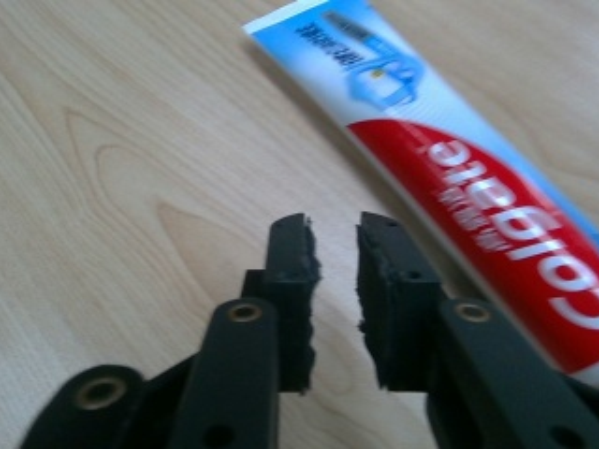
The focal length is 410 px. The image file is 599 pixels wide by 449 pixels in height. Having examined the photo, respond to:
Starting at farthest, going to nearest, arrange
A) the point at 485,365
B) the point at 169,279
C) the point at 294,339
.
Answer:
the point at 169,279, the point at 294,339, the point at 485,365

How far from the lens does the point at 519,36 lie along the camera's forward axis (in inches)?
7.56

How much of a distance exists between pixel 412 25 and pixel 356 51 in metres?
0.051

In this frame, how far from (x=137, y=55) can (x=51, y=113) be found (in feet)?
0.162

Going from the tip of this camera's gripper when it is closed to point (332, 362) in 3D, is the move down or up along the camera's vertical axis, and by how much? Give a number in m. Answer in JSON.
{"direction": "down", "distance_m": 0.041}

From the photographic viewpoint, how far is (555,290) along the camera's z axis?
0.113 metres

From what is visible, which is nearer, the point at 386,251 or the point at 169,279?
the point at 386,251

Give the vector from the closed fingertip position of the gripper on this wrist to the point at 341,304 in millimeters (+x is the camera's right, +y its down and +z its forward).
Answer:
(7, 23, 36)

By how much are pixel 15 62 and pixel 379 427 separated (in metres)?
0.235

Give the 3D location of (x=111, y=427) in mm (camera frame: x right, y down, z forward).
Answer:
(-24, 26, 51)

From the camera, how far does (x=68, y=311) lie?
0.153 metres

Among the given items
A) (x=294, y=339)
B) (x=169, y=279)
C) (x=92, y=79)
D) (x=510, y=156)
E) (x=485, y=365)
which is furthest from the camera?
(x=92, y=79)

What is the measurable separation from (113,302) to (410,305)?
0.121 m

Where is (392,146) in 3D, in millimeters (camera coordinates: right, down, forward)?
(33, -28, 145)

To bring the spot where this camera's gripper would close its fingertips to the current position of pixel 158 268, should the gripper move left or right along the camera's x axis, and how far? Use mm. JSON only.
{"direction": "left", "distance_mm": 63}

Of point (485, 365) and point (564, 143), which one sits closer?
point (485, 365)

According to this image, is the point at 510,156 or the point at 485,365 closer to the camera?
the point at 485,365

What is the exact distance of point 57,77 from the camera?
198mm

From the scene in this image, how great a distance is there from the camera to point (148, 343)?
0.147 meters

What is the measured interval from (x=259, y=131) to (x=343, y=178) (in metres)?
0.043

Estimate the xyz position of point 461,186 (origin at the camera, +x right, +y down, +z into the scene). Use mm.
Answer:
(52, -12, 130)

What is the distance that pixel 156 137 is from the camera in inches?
7.11

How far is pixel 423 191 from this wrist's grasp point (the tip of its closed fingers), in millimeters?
46

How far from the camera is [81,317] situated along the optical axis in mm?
152

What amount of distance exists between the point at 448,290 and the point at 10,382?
16.0 cm

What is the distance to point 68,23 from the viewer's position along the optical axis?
21.2cm

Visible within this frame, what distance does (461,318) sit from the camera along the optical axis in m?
0.069
